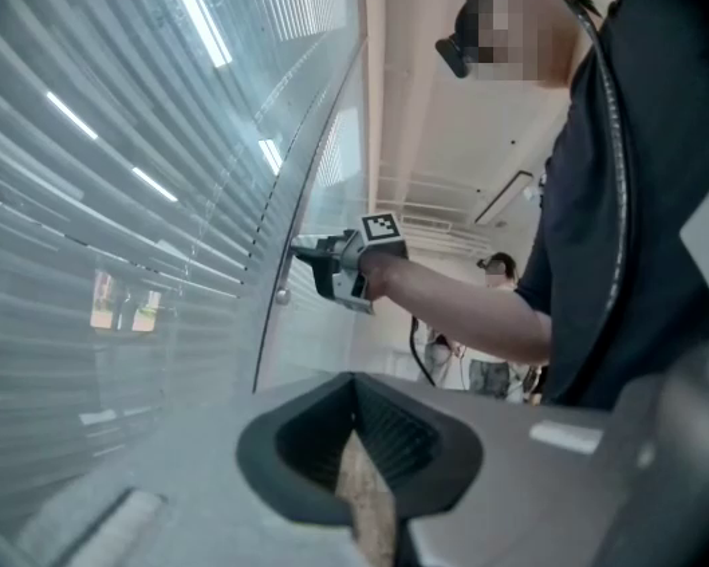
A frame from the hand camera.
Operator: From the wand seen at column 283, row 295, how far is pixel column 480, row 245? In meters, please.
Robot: 4.339 m
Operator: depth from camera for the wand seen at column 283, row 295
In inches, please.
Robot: 13.0 in
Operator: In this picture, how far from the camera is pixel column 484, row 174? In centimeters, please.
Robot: 264.3 cm
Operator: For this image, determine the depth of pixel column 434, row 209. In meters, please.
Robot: 3.736 m
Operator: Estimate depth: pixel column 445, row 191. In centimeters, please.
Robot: 324.9 cm
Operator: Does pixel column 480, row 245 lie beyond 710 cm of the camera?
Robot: No
